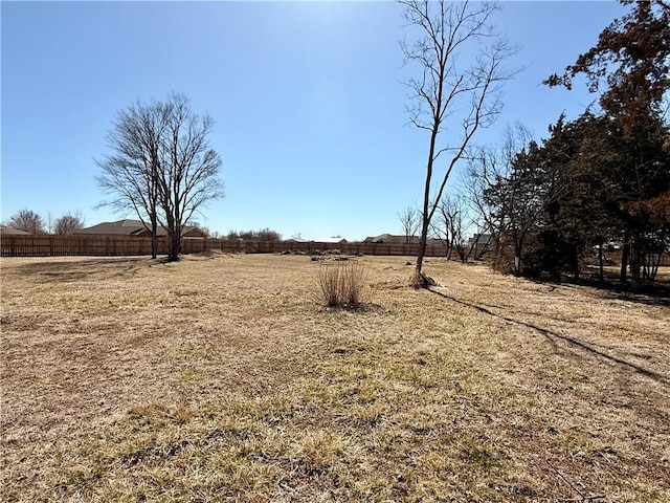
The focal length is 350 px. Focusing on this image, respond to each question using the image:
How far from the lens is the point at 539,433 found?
2.30 meters

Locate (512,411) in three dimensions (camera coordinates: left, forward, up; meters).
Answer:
(-1.33, 2.59, -1.20)

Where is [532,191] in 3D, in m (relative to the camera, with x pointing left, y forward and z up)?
(-8.66, 15.20, 2.64)

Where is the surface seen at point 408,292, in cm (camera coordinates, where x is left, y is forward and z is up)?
(-176, 824, -98)

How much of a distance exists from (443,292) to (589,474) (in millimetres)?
6731

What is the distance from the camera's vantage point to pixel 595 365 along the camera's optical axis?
364 cm

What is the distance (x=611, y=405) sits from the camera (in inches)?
108

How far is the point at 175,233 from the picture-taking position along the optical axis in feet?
69.3

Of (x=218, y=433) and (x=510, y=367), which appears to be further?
(x=510, y=367)

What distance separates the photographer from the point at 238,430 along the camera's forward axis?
224cm

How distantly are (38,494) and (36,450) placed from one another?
47 cm

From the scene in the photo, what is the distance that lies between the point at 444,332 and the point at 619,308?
490cm

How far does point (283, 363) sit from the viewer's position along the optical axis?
3506mm

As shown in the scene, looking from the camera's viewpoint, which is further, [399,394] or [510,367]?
[510,367]

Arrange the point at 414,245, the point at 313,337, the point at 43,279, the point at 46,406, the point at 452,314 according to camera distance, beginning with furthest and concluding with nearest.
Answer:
the point at 414,245
the point at 43,279
the point at 452,314
the point at 313,337
the point at 46,406

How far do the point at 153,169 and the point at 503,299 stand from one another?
20388mm

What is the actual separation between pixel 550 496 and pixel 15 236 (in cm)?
3047

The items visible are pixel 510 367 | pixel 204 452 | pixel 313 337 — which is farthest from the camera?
pixel 313 337

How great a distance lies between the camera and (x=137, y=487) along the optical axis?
171 cm

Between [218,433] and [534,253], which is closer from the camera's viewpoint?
[218,433]

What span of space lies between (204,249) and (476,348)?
1189 inches

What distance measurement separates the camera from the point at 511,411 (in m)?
2.59

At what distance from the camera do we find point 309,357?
12.0ft
